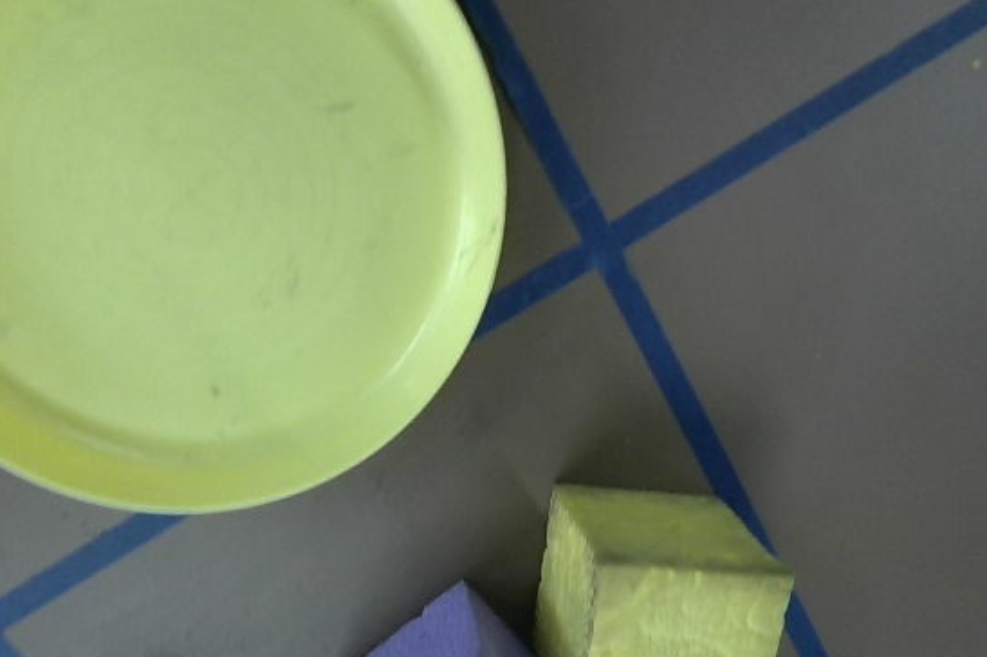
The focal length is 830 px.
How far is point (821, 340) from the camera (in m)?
0.29
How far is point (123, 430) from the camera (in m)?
0.26
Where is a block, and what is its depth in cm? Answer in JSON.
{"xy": [664, 600], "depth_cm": 23.6}
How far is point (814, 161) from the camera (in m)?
0.27
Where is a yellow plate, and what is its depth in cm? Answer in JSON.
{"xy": [202, 175], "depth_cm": 24.6}
